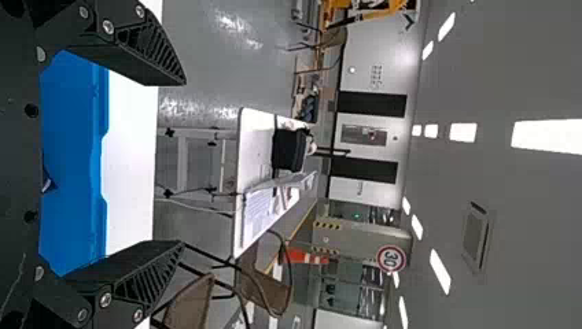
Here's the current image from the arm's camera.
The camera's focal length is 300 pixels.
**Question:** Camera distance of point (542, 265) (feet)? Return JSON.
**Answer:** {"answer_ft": 8.0}

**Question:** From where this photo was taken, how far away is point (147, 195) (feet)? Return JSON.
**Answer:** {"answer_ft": 1.8}

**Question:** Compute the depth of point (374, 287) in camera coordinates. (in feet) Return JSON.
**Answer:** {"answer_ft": 29.2}

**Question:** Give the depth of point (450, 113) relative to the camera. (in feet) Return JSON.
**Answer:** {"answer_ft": 17.6}

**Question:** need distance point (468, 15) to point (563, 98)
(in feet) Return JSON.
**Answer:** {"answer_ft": 10.9}

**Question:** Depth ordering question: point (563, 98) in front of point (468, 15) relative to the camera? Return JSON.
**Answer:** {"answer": true}

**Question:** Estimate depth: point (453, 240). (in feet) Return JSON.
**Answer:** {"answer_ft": 14.7}

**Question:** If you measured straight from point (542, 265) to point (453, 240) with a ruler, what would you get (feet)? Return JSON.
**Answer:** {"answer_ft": 6.9}

